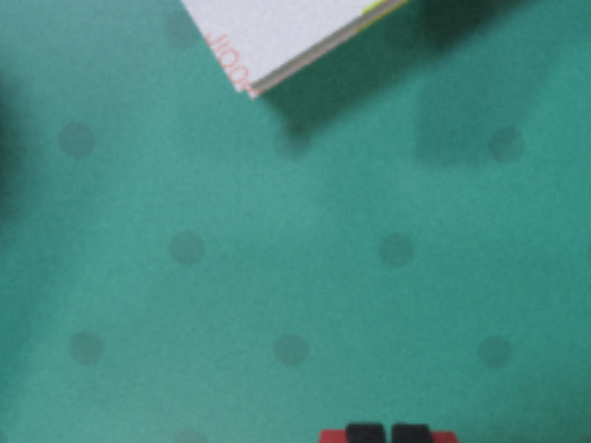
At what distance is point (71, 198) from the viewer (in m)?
0.21

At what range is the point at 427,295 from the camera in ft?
0.70

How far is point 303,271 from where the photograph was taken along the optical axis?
213mm

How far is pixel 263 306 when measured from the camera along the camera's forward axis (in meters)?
0.21

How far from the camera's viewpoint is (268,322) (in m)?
0.22

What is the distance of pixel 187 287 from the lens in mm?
215
